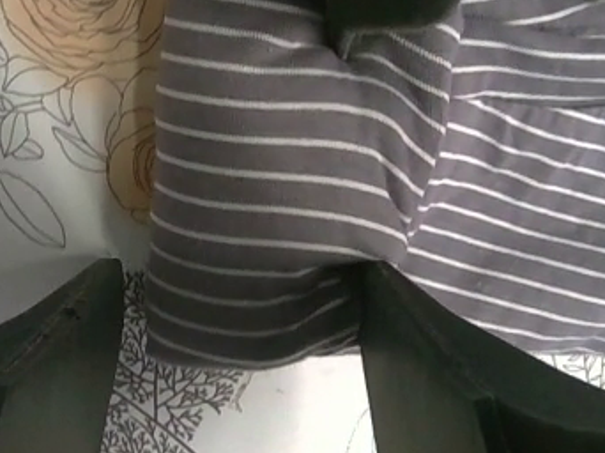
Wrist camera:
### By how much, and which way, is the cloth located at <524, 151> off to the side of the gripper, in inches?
2.6 inches right

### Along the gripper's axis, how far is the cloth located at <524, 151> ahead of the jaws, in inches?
Around 1.2 inches

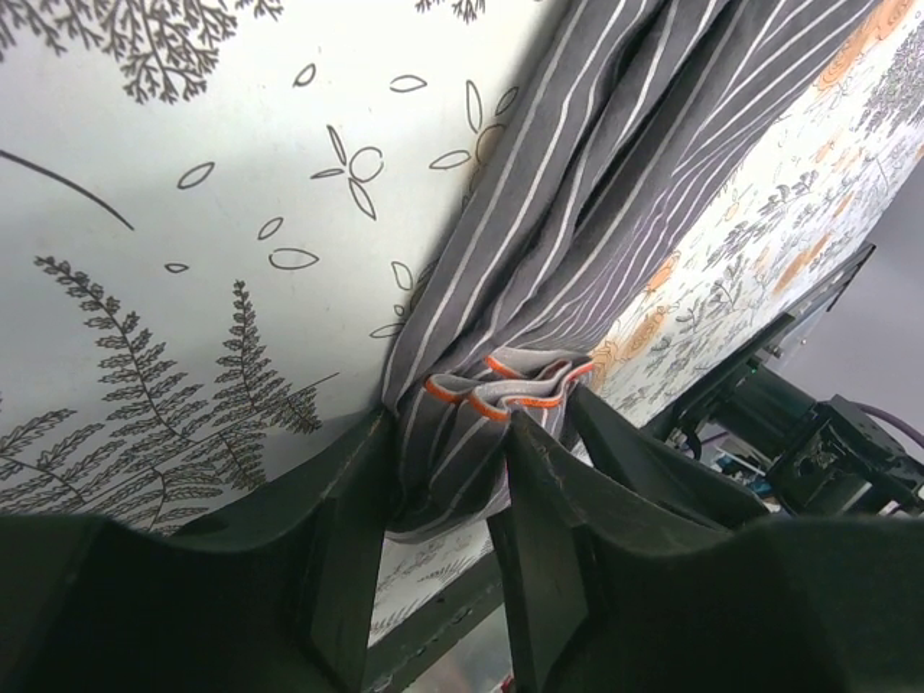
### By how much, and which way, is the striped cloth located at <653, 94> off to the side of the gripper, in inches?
1.8 inches right

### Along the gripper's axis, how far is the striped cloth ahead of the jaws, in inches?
Around 1.6 inches

